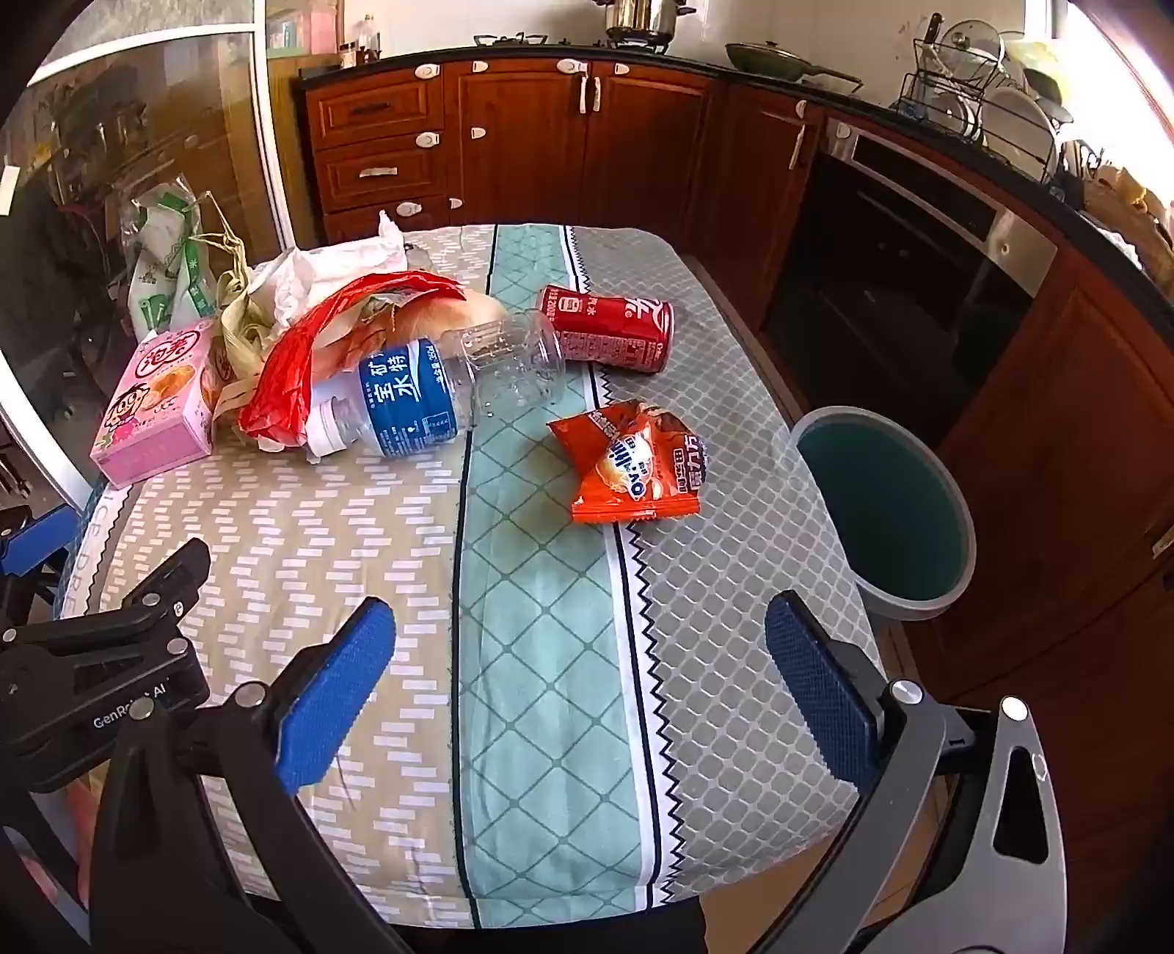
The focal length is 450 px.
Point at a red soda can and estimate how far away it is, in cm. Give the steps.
Location: (621, 332)
Edge pixels: (599, 362), (608, 297)
Apparent size = sqrt((608 - 599)^2 + (362 - 297)^2) = 66 px
True size ≈ 4.5 cm
Depth = focal length * true size / apparent size = 450 * 4.5 / 66 = 30.7 cm
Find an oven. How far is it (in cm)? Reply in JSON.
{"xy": [910, 279], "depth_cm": 53.5}
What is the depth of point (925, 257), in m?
0.488
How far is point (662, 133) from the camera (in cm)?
103.4
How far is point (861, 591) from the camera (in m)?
0.282
